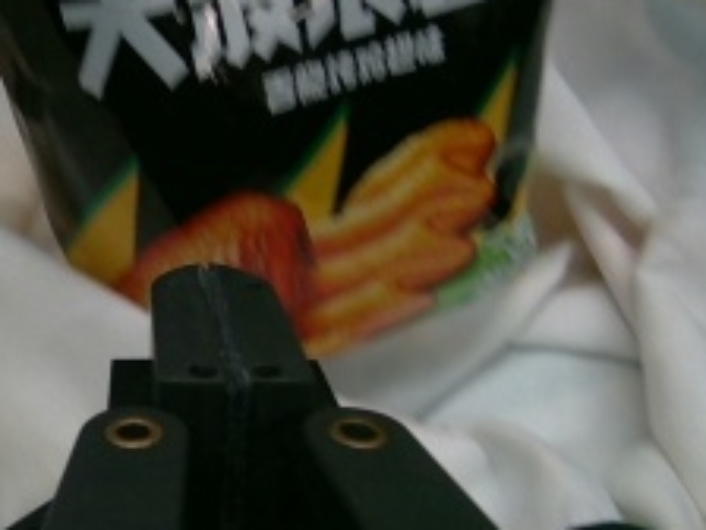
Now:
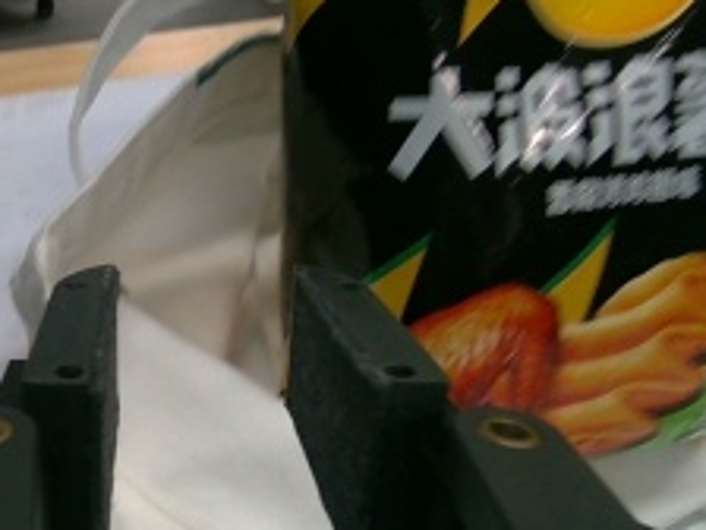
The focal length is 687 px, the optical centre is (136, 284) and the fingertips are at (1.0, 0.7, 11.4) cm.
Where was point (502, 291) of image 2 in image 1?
[232, 202]
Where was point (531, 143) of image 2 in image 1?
[236, 33]
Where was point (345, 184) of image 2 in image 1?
[49, 106]
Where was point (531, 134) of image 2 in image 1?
[234, 21]
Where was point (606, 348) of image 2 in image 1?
[362, 237]
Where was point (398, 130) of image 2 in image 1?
[77, 42]
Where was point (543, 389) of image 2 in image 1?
[300, 292]
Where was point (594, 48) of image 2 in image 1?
out of view
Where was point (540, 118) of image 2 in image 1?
[241, 0]
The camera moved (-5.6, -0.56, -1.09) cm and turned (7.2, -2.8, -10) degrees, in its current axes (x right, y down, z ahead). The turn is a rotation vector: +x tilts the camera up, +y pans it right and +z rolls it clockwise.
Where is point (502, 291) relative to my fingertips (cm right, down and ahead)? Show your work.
Match in image 1: (232, 202)
Lens distortion: small
Corrected for the turn = (232, 202) rotated by (-7.2, 2.8, 10) degrees = (271, 309)
Shift in x = 271 − 502 = -231 px
Pixels from centre = 271 − 136 = 135 px
Depth = (focal length × move right − pixels from centre × move ahead) / shift = (687 × (-5.6) − 135 × (-1.09)) / (-231) = (-3847.2 − (-147.15)) / (-231) = -3700.05 / (-231) = 16.0 cm
Right of the camera = (x − centre x) × depth / focal length = (502 − 136) × 16.0 / 687 = 8.5 cm
Down from the camera = (y − centre y) × depth / focal length = (291 − 284) × 16.0 / 687 = 0.2 cm
Offset = (right, down, depth) − fingertips = (8.5, 0.2, 16.0) − (1.0, 0.7, 11.4) = (7.5, -0.5, 4.6) cm
Between the fingers? no
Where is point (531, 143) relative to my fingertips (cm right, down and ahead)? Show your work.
Match in image 1: (236, 33)
Lens distortion: small
Corrected for the turn = (236, 33) rotated by (-7.2, 2.8, 10) degrees = (300, 148)
Shift in x = 300 − 531 = -231 px
Pixels from centre = 300 − 136 = 164 px
Depth = (focal length × move right − pixels from centre × move ahead) / shift = (687 × (-5.6) − 164 × (-1.09)) / (-231) = (-3847.2 − (-178.76)) / (-231) = -3668.44 / (-231) = 15.9 cm
Right of the camera = (x − centre x) × depth / focal length = (531 − 136) × 15.9 / 687 = 9.1 cm
Down from the camera = (y − centre y) × depth / focal length = (143 − 284) × 15.9 / 687 = -3.3 cm
Offset = (right, down, depth) − fingertips = (9.1, -3.3, 15.9) − (1.0, 0.7, 11.4) = (8.1, -4.0, 4.5) cm
Between the fingers? no
